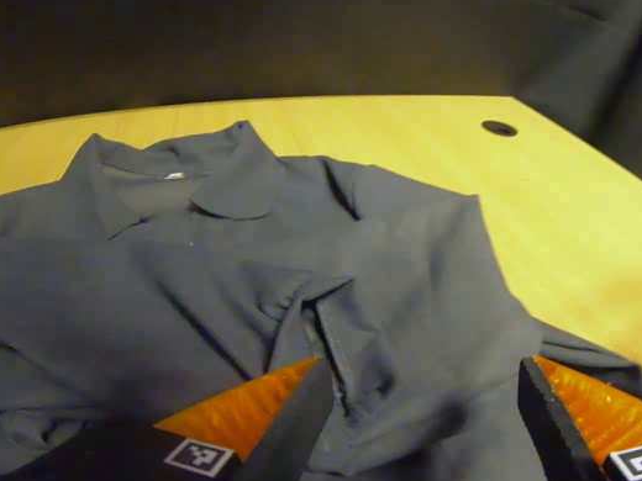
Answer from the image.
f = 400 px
<question>Which has more distance from the camera: point (629, 227) or the dark grey collared shirt near (183, 283)?</question>
<answer>point (629, 227)</answer>
<question>Is the wooden table near (627, 255) nearer than 20 inches to the camera or not? Answer yes or no.</question>
<answer>yes</answer>
<question>Estimate the camera's range to point (448, 57). (in inches) Leave out the unit.</question>
<answer>19.3</answer>
<question>How far would I have to move to get from the dark grey collared shirt near (183, 283) to the wooden table near (627, 255) in a straight line in inches? Leave out the unit.</question>
<answer>14.5</answer>
<question>Find the depth of point (159, 131). (in inches) Leave out the unit.</question>
<answer>17.0</answer>
<question>Between point (267, 137) and point (514, 80), what's closest to the camera?</question>
<answer>point (267, 137)</answer>
